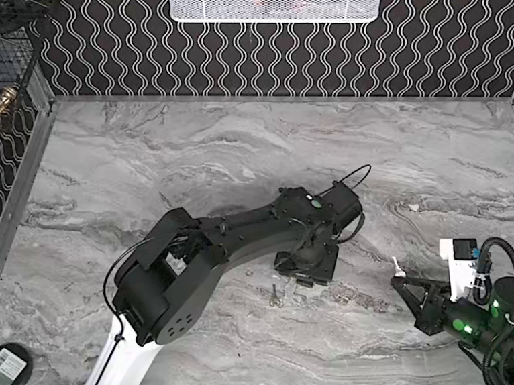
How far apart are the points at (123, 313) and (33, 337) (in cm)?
40.4
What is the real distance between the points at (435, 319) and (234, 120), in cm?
65.2
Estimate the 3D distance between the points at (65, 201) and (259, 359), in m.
0.512
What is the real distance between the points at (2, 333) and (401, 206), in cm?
79.0
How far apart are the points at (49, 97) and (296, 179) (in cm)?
65.1
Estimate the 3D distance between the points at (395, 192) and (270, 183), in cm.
26.5
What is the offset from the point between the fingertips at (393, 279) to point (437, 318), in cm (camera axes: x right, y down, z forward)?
3.7, 3.3, -9.4
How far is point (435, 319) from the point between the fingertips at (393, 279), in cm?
10.9
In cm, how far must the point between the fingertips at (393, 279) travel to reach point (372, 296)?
12.1
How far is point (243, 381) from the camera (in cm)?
82.6
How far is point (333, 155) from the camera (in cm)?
113.1
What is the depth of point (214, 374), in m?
0.834
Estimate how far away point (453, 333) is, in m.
0.721
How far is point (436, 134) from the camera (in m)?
1.168
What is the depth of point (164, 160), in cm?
111.5
